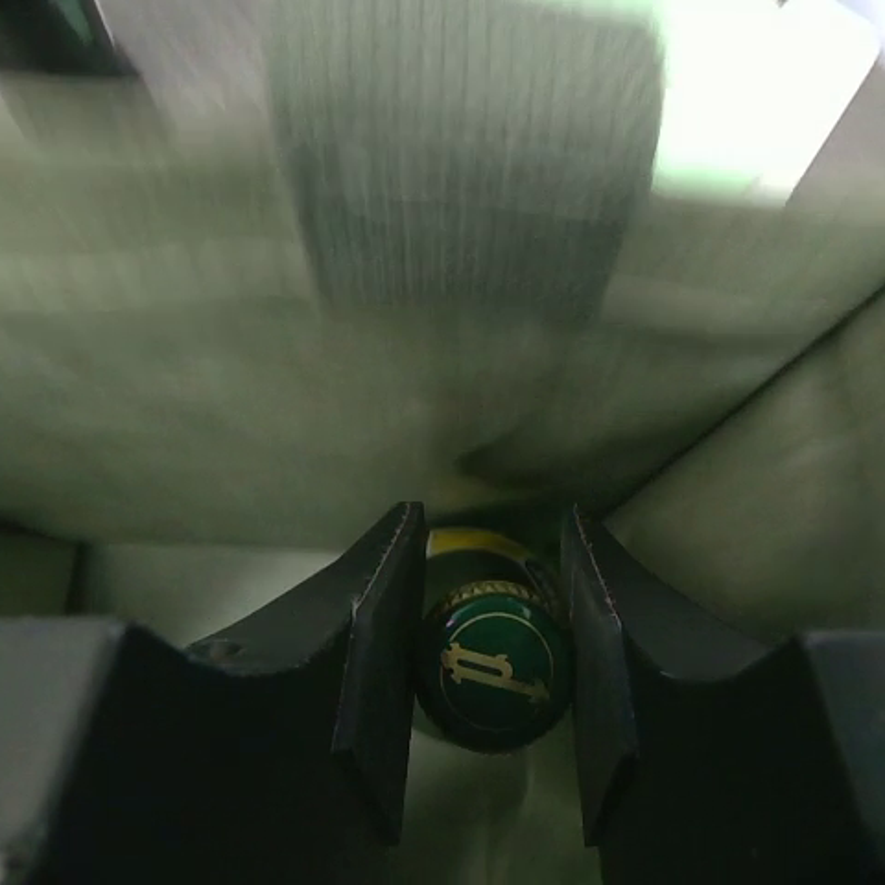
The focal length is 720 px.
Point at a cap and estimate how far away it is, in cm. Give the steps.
Location: (495, 662)
Edges: (495, 581), (495, 751)
Size in the image = 751 - 581 = 170 px
Real size ≈ 2.7 cm
Distance from the camera = focal length · real size / size in the image = 720 · 2.7 / 170 = 11.4 cm
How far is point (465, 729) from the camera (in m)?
0.112
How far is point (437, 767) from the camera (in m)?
0.324
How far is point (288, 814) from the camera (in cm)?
6.3
